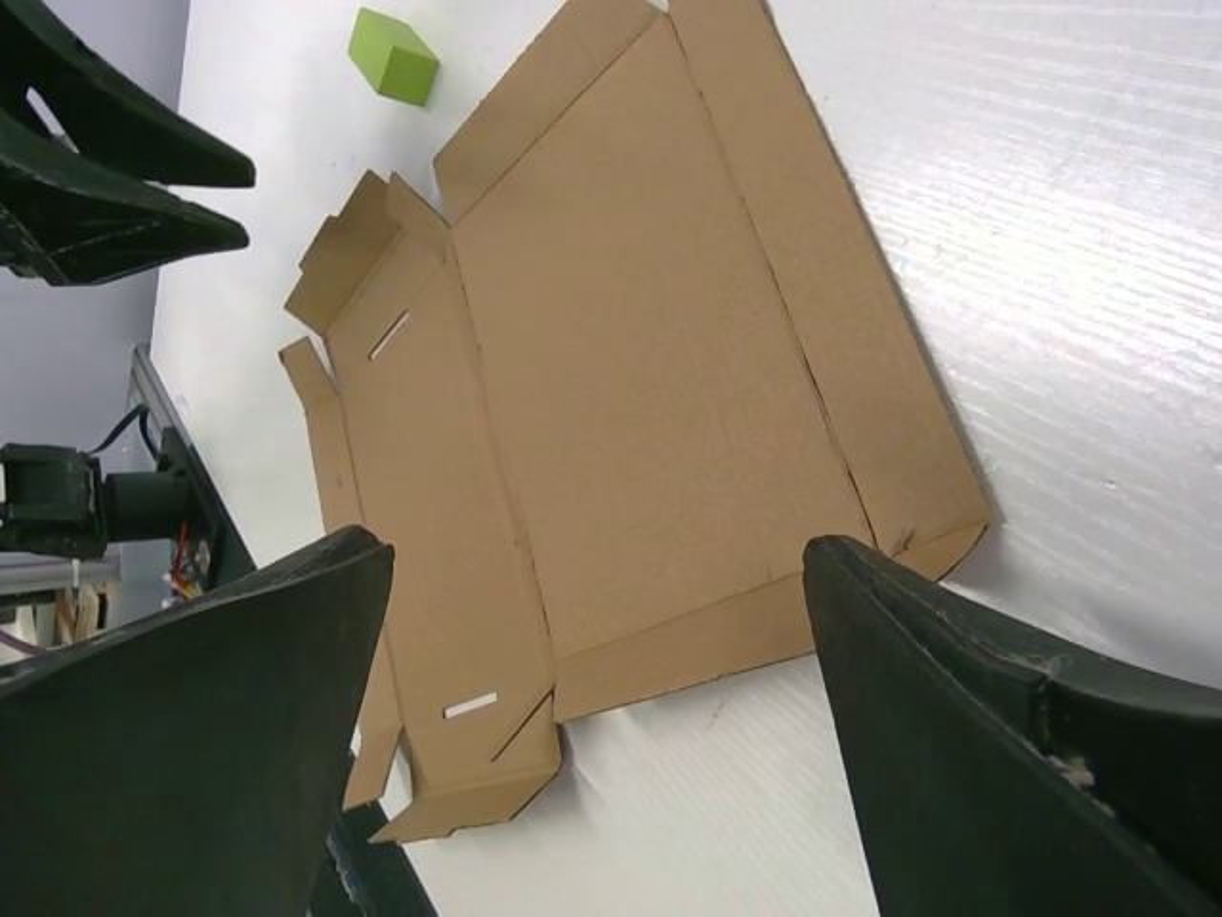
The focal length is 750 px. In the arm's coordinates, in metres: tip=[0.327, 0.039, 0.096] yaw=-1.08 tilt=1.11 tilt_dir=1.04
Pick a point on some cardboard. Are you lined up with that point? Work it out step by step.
Cardboard: at (631, 377)
Going straight down, the gripper lands at: (826, 521)
Error right in the image ~ -0.077 m
Error up in the image ~ 0.046 m
Image right, in the arm's axes = (cos(yaw), sin(yaw)) = (cos(-1.08), sin(-1.08)) = (0.471, -0.882)
Image up, in the arm's axes = (-sin(yaw), cos(yaw)) = (0.882, 0.471)
Move = error right * image right + error up * image up = -0.077 * (0.471, -0.882) + 0.046 * (0.882, 0.471) = (0.004, 0.090) m
Target = tip + move = (0.327, 0.039) + (0.004, 0.090) = (0.331, 0.129) m
Length of the move = sqrt(0.004**2 + 0.090**2) = 0.090 m
Lined up (within 0.02 m)? 0.090 >= 0.02, so no
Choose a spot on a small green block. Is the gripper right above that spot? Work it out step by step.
Small green block: at (388, 52)
Going straight down, the gripper lands at: (826, 521)
Error right in the image ~ -0.217 m
Error up in the image ~ 0.207 m
Image right, in the arm's axes = (cos(yaw), sin(yaw)) = (cos(-1.08), sin(-1.08)) = (0.471, -0.882)
Image up, in the arm's axes = (-sin(yaw), cos(yaw)) = (0.882, 0.471)
Move = error right * image right + error up * image up = -0.217 * (0.471, -0.882) + 0.207 * (0.882, 0.471) = (0.080, 0.289) m
Target = tip + move = (0.327, 0.039) + (0.080, 0.289) = (0.407, 0.328) m
Length of the move = sqrt(0.080**2 + 0.289**2) = 0.300 m
Lined up (within 0.02 m)? 0.300 >= 0.02, so no
